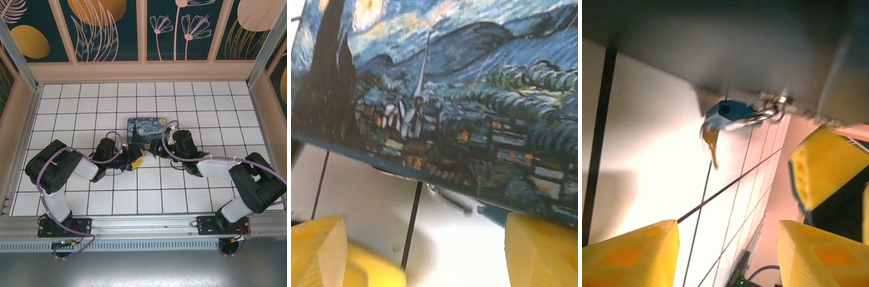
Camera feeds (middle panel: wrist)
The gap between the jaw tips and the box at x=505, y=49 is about 5.3 cm.
